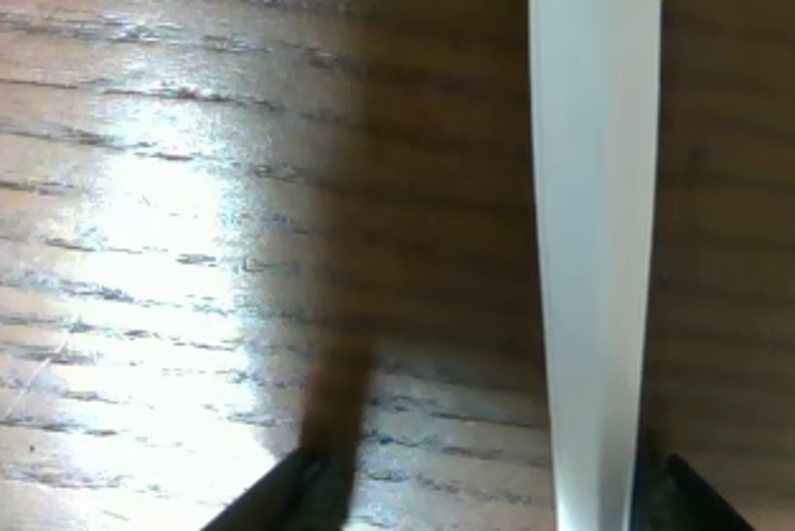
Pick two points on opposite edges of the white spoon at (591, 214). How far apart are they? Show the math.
Real span ≈ 1.1 cm
Edges: (539, 213), (651, 216)
Span in the image = sqrt((651 - 539)^2 + (216 - 213)^2) = 112 px
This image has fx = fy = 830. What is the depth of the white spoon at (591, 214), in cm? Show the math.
Distance from the camera = focal length * real span / span in the image = 830 * 1.1 / 112 = 8.2 cm
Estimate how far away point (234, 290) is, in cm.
8.7
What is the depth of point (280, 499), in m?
0.079
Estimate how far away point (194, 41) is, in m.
0.077
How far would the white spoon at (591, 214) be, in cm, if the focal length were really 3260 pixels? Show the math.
Distance from the camera = focal length * real span / span in the image = 3260 * 1.1 / 112 = 32.0 cm
